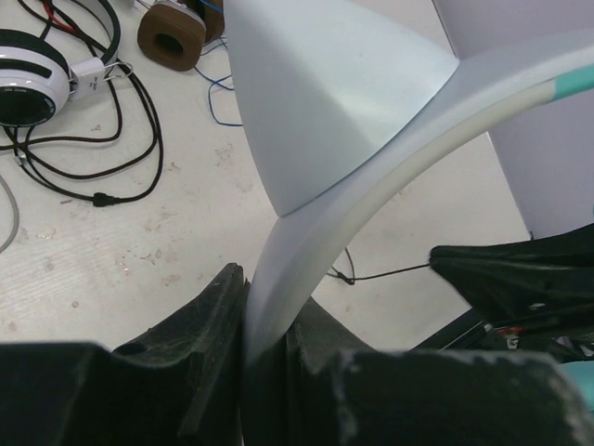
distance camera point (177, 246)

around 46.7 centimetres

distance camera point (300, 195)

around 8.7 centimetres

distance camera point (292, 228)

around 8.8 centimetres

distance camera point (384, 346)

around 57.3 centimetres

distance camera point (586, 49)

around 7.3 centimetres

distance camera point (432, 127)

around 7.5 centimetres

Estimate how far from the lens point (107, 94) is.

around 46.2 centimetres

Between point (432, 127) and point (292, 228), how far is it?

around 3.5 centimetres

